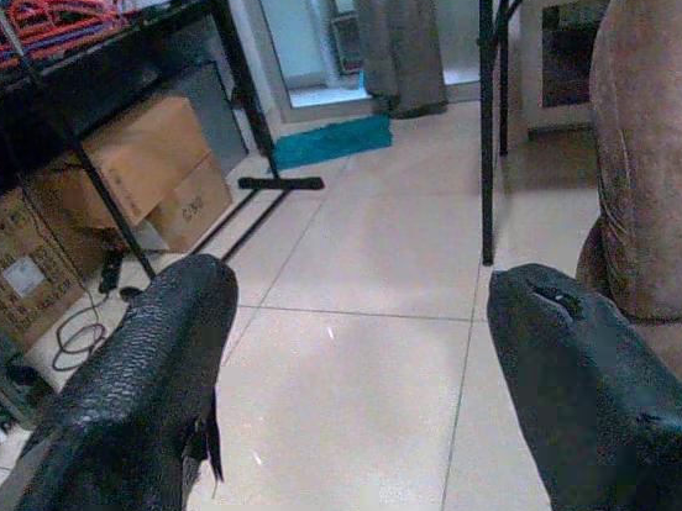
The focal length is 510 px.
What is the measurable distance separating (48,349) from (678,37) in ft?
5.022

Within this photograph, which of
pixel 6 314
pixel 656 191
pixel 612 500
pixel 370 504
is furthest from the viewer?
pixel 6 314

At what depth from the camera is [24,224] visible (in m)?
1.381

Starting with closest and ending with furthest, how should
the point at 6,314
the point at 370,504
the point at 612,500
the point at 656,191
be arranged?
the point at 612,500, the point at 656,191, the point at 370,504, the point at 6,314

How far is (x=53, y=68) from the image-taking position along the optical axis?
1.128 metres

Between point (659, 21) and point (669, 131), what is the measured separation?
141 millimetres

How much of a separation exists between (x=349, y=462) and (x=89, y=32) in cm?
105.0

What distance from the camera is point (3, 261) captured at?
1.332 m

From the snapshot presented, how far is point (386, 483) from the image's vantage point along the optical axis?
34.62 inches

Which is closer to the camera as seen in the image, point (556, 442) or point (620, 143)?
point (556, 442)

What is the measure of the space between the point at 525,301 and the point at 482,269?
1.193 metres

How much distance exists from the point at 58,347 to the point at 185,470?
153.4 cm

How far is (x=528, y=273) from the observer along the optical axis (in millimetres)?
91

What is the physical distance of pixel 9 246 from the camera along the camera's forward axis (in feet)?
4.421

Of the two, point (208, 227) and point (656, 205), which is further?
point (208, 227)

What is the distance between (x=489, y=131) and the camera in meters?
1.013

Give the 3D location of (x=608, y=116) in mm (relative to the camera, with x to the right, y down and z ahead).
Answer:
(274, -143, 518)

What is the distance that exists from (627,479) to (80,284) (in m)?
1.712

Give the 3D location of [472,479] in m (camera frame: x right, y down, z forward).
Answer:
(0.221, 0.377, 0.851)

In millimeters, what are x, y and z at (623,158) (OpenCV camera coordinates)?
(281, -96, 503)

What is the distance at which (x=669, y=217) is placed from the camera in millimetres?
497

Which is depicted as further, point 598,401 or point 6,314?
point 6,314

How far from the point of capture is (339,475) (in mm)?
908
